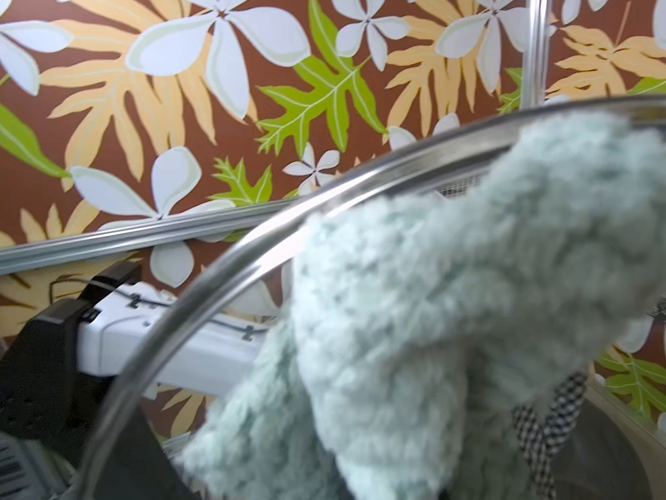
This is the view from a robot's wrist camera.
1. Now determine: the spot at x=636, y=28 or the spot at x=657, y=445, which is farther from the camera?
spot at x=657, y=445
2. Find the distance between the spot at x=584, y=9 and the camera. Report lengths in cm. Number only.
54.0
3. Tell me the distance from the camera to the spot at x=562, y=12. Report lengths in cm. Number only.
58.5
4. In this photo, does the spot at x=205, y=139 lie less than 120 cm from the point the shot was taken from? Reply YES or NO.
YES
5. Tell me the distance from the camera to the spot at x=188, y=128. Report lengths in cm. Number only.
57.5
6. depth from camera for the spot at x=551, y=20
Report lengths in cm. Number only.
61.4
